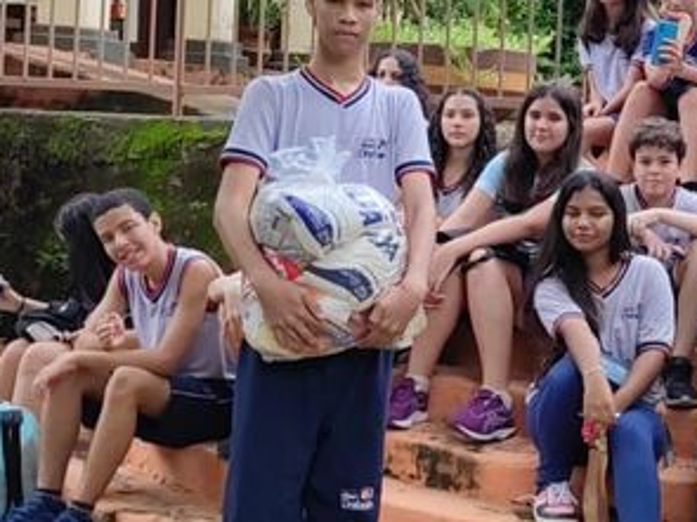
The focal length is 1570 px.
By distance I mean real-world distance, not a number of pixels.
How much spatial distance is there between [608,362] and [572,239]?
0.40 m

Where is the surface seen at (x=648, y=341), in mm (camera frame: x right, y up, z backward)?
(910, -249, -4746)

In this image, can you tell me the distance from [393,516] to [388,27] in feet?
15.3

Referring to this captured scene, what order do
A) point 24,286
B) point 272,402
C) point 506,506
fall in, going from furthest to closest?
point 24,286 → point 506,506 → point 272,402

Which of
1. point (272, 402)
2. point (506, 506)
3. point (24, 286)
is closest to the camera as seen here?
point (272, 402)

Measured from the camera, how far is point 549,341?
17.7ft

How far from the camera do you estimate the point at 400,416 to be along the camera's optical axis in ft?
17.6

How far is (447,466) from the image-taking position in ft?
16.7

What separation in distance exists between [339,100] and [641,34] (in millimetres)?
3283

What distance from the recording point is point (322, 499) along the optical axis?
11.9 feet

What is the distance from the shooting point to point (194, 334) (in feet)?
17.0

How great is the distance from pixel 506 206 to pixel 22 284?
10.7 ft

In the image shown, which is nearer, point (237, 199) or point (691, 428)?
point (237, 199)

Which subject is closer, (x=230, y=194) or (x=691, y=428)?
(x=230, y=194)

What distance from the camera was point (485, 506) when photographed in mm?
4943

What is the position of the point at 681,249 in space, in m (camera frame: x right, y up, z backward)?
(1.11, 0.03, -5.20)

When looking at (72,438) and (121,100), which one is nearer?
(72,438)

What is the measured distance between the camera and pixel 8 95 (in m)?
8.49

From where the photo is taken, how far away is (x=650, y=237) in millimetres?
5183

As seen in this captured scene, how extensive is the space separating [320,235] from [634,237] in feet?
6.88

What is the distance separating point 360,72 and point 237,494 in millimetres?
980

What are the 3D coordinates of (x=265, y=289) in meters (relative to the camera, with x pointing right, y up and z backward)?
(-0.17, -0.06, -3.40)

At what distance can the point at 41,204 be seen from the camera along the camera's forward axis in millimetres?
7971
